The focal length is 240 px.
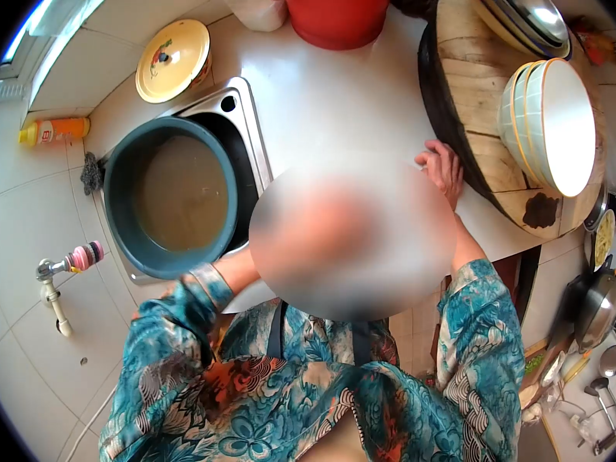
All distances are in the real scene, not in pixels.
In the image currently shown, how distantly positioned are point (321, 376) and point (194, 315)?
17.2 cm

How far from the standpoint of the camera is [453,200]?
0.323 metres

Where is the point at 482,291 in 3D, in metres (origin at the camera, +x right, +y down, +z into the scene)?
(0.223, 0.077, 0.236)

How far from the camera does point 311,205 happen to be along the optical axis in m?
0.366

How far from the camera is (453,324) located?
24.8cm

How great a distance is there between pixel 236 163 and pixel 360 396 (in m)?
0.410

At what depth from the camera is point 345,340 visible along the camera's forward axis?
0.350m

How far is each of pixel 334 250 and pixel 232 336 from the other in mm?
249

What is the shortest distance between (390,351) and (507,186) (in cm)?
35.4

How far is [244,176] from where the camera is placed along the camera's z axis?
0.419 m

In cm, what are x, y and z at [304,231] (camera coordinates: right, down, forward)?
(-0.5, 0.1, 36.7)

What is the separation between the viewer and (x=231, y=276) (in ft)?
1.016

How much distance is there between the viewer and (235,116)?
35.3 cm

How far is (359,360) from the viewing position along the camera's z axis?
30.5 cm

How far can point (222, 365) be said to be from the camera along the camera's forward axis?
20.4cm

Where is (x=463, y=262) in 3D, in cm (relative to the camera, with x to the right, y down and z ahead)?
(22.0, 4.4, 28.2)
